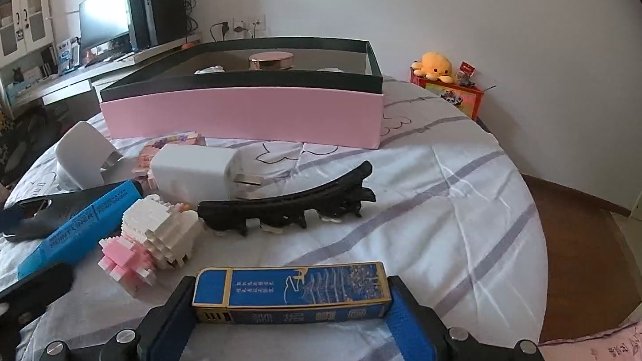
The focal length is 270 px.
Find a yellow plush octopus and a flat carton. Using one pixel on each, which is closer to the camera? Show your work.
Yellow plush octopus: at (433, 66), depth: about 91.0 cm
Flat carton: at (290, 291), depth: about 10.0 cm
Depths: 10.0 < 91.0
Answer: flat carton
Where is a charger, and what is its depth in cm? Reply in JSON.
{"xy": [193, 172], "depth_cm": 13.4}
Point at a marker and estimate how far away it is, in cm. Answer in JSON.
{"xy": [82, 224], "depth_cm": 12.3}
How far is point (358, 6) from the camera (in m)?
0.966
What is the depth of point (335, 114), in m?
0.192
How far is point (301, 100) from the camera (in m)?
0.190
